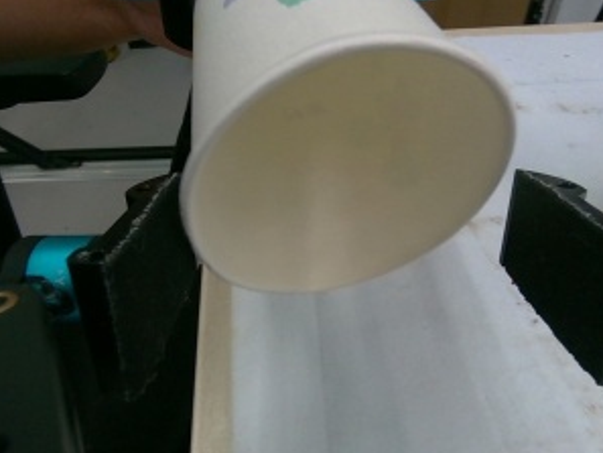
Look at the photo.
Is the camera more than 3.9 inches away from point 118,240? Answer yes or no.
no
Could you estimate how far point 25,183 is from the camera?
55.4 inches
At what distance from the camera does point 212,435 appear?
6.8 inches
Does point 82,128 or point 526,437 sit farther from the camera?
point 82,128
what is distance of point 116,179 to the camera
55.5 inches
